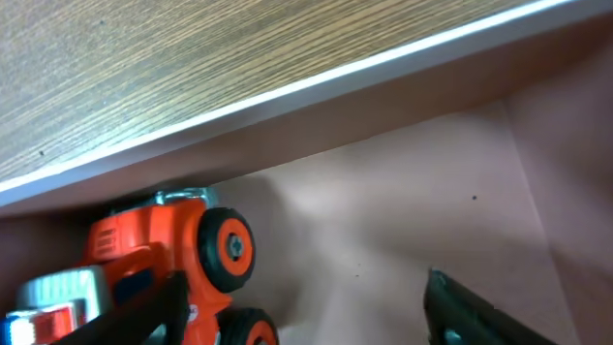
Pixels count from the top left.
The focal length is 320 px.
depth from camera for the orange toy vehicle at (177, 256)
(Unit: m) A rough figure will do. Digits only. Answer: 0.11
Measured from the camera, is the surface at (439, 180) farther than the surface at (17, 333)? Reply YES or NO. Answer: YES
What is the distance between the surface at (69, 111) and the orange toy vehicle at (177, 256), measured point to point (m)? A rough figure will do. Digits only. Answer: 0.13
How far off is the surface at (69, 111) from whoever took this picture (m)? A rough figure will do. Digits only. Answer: 0.18
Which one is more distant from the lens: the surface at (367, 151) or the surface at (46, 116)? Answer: surface at (46, 116)
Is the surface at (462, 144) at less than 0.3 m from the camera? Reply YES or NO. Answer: YES
